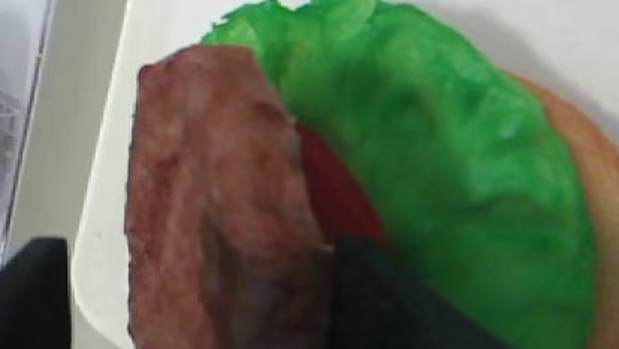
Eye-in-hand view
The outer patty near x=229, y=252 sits 1.2 cm from the gripper's fingertips.
